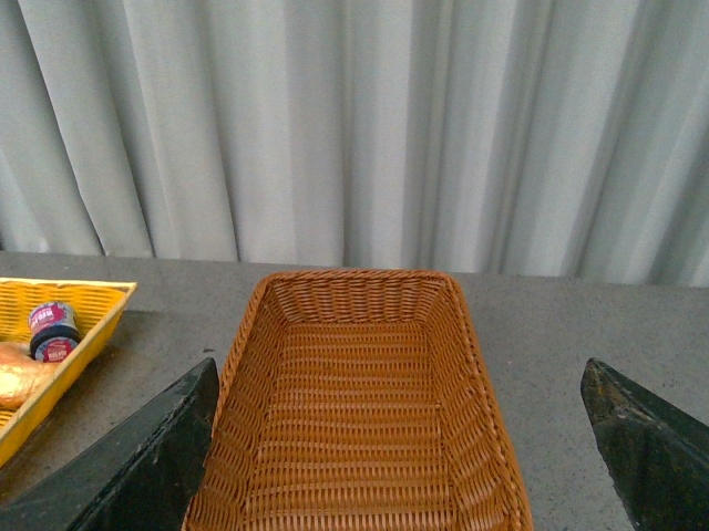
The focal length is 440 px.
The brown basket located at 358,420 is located 34.2 cm from the end effector's fingertips.
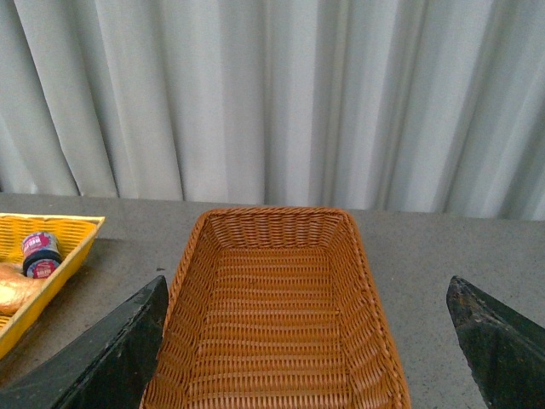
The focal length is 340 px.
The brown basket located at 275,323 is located 34.1 cm from the end effector's fingertips.
